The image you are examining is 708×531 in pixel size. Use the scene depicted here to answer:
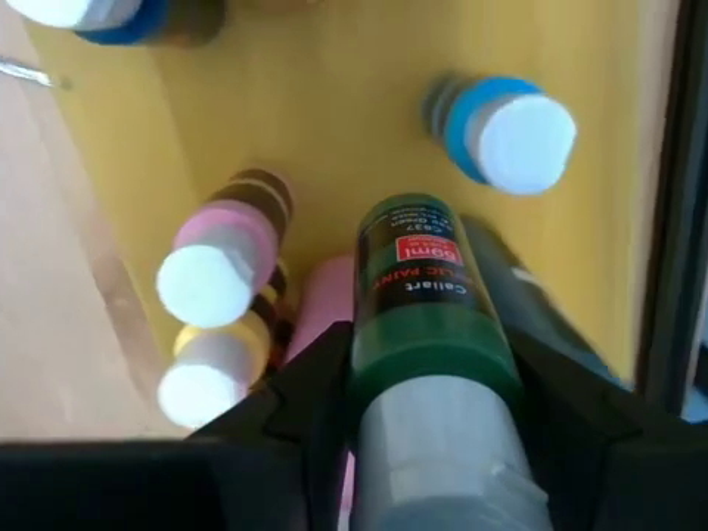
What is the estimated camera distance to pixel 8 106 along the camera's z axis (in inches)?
8.58

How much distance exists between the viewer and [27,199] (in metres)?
0.235

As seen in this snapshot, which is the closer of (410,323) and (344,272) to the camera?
(410,323)

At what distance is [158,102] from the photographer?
0.217 m

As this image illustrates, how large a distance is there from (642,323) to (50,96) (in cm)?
31.8

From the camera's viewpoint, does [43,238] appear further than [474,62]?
Yes

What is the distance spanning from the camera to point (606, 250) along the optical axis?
244 millimetres

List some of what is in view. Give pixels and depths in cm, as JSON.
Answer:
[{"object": "pink-capped bottle", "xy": [211, 273], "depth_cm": 13.9}, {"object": "green paint bottle", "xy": [427, 309], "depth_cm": 8.4}, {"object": "tray floor", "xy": [339, 133], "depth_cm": 22.2}]

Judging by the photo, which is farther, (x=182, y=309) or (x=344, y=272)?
(x=344, y=272)

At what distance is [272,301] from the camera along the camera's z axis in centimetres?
21.7

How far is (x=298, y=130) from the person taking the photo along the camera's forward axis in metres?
0.222

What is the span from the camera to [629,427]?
0.060 meters

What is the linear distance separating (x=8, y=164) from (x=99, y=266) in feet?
0.196

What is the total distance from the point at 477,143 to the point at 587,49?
122 mm

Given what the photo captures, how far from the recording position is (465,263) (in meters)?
0.105

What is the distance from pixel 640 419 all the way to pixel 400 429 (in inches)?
1.28

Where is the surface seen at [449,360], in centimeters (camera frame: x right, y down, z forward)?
(1.5, 1.5, 7.6)

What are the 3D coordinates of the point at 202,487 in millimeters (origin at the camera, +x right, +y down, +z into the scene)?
(-11, 16, 35)
